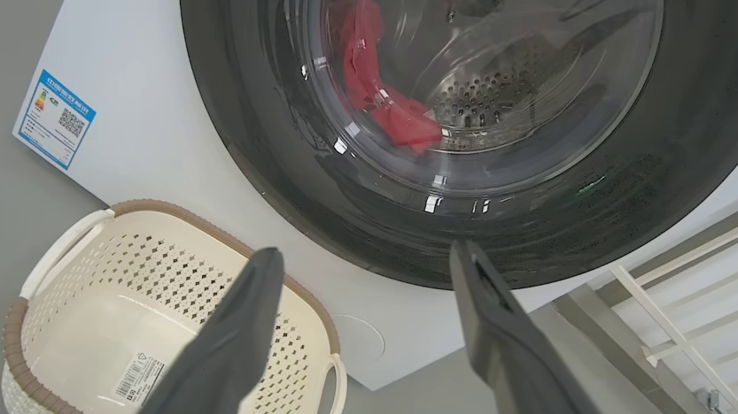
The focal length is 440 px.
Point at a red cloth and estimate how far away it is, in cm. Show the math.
Location: (398, 112)
Edge pixels: (345, 18), (413, 151)
Apparent span = sqrt((413 - 345)**2 + (151 - 18)**2) = 149 px
True span ~ 15.8 cm
Distance from the camera = focal length * true span / apparent span = 440 * 15.8 / 149 = 46.7 cm
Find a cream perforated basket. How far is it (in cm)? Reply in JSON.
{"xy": [126, 285], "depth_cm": 48.9}
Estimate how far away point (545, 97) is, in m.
0.433
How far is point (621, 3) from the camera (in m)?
0.358
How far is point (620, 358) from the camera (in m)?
1.457
